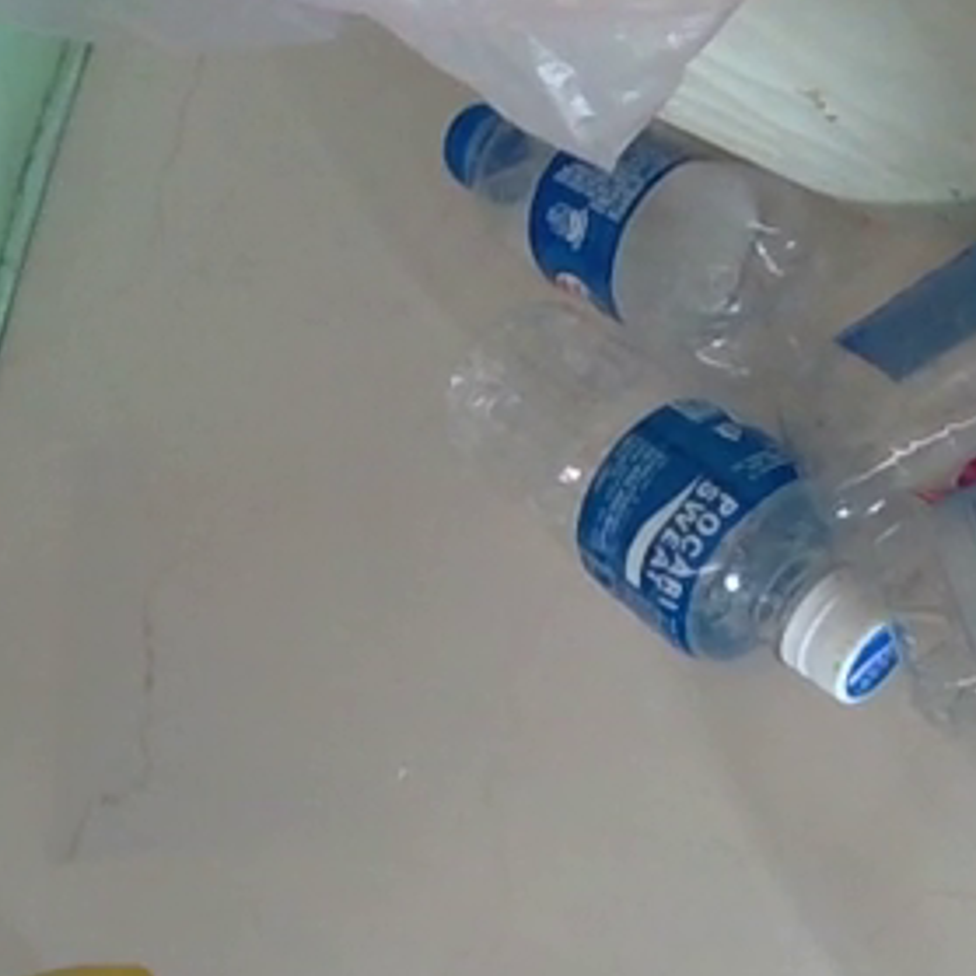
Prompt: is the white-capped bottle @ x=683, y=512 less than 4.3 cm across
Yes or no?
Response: No

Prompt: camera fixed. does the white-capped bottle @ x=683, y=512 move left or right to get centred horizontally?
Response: left

